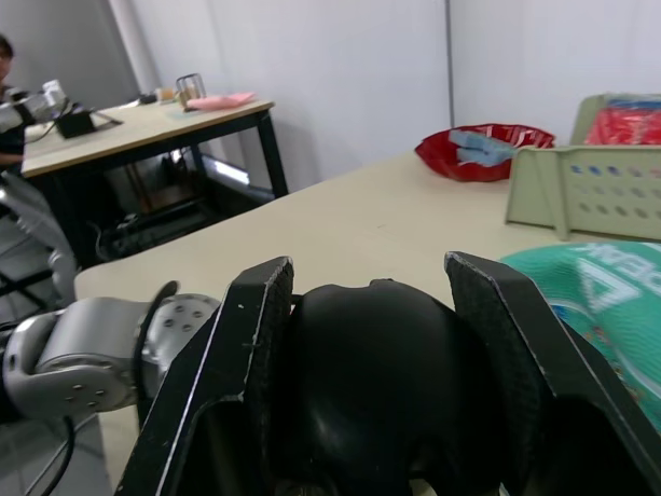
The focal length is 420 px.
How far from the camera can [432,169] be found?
0.734 meters

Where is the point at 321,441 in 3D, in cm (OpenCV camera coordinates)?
(-0.1, 2.9, 6.2)

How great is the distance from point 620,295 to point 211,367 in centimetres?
19.8

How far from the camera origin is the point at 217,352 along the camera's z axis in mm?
63

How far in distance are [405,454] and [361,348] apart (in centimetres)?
1.8

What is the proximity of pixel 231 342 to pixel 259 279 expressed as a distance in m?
0.016

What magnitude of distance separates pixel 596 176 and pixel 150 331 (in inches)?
18.16

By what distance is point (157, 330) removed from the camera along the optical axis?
24.8 centimetres

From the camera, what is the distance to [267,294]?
74 mm

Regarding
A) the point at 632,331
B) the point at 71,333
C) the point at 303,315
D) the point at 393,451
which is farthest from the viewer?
the point at 71,333

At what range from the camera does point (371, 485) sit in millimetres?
59

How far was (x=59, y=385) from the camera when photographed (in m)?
0.247

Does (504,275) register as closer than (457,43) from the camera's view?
Yes

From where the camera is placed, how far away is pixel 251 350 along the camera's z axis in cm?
6.3

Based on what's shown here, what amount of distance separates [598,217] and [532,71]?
1.497 feet

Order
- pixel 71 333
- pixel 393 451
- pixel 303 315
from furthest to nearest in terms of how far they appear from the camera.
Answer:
pixel 71 333
pixel 303 315
pixel 393 451

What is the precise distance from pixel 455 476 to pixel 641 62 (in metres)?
0.817

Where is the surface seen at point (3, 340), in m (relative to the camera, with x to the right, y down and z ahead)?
(-0.205, 0.058, 0.260)

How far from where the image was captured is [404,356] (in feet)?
0.230

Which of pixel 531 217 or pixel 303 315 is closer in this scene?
pixel 303 315

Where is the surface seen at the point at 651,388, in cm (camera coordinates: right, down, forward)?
(13.7, 6.0, 17.7)

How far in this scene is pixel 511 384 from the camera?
65 millimetres

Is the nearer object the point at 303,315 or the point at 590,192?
the point at 303,315
